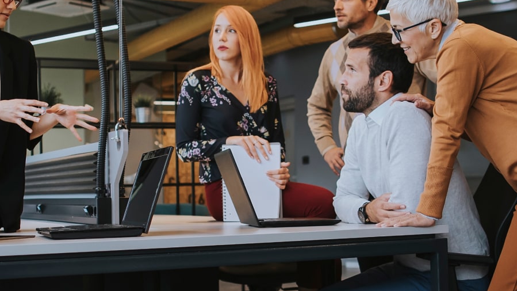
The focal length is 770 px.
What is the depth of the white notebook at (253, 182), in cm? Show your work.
Edge pixels: (239, 146), (239, 221)
Actual span ≈ 25.0 cm
Apparent span = 221 - 146 = 75 px
Distance = focal length × actual span / apparent span = 770 × 25.0 / 75 = 256.7 cm
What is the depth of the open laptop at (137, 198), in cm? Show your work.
Edge pixels: (45, 237), (173, 148)
Actual span ≈ 42.5 cm
Apparent span = √((173 - 45)² + (237 - 148)²) = 156 px
Distance = focal length × actual span / apparent span = 770 × 42.5 / 156 = 209.8 cm
